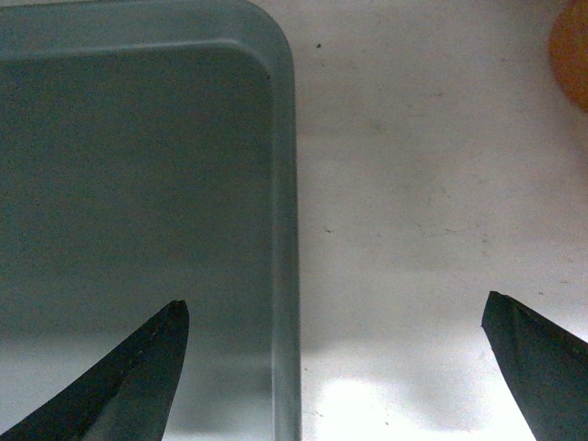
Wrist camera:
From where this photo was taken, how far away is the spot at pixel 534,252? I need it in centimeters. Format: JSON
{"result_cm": 12.6}
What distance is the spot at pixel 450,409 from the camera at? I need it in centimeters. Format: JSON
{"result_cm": 12.1}
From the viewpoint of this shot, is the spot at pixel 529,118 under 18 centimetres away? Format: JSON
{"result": true}
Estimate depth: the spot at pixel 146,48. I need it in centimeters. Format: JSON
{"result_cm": 14.5}
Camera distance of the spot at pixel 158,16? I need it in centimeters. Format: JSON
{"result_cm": 14.0}
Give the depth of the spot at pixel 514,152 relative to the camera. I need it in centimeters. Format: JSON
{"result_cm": 12.8}
